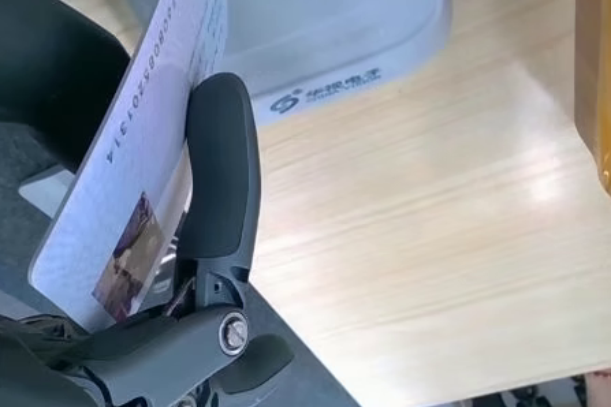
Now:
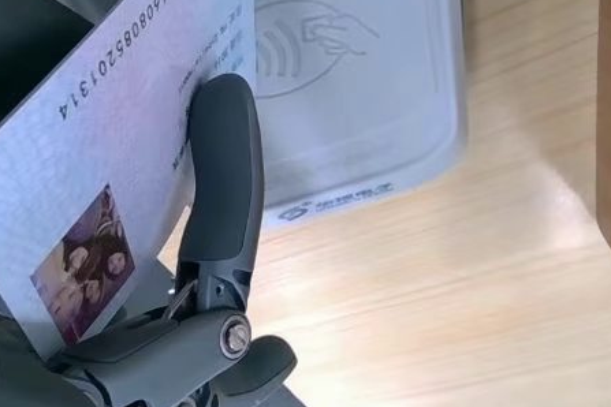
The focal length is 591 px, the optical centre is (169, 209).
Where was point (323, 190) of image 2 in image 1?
[313, 75]
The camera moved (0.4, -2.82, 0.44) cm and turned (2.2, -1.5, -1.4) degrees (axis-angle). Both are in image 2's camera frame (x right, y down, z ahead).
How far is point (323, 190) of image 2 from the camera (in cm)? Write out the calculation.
Same point in image 1: (313, 75)
Lens distortion: small
With the camera's turn undone = (313, 75) rotated by (-2.2, 1.5, 1.4) degrees = (331, 102)
Shift in y = 102 - 190 = -88 px
Pixels from centre = 102 - 209 = -107 px
Depth = (focal length * move down - pixels from centre * move ahead) / shift = (591 * (-2.82) - (-107) * 0.44) / (-88) = (-1666.62 - (-47.08)) / (-88) = -1619.54 / (-88) = 18.4 cm
